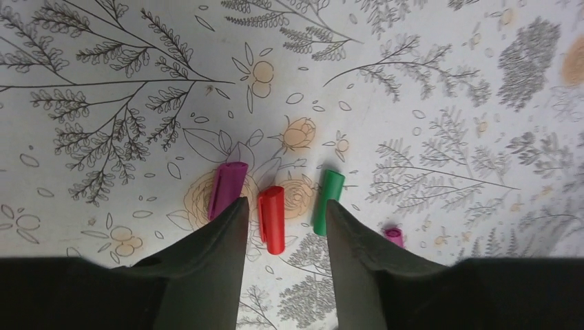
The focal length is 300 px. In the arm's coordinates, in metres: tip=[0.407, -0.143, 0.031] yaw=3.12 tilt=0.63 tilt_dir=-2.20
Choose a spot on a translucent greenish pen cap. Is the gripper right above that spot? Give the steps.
Translucent greenish pen cap: pixel (333, 181)
Spot straight below the gripper: (280, 194)
Offset right in the image ≈ 0.033 m
Offset up in the image ≈ 0.002 m
Image right, in the arm's axes = (cos(yaw), sin(yaw)) = (cos(3.12), sin(3.12)) = (-1.000, 0.022)
Image up, in the arm's axes = (-sin(yaw), cos(yaw)) = (-0.022, -1.000)
Move = offset right × image right + offset up × image up = 0.033 × (-1.000, 0.022) + 0.002 × (-0.022, -1.000) = (-0.033, -0.001) m
Goal = tip + move = (0.407, -0.143) + (-0.033, -0.001) = (0.374, -0.144) m
Length of the move = √((-0.033)² + (-0.001)²) = 0.033 m
Lined up (within 0.02 m)? 0.033 ≥ 0.02, so no
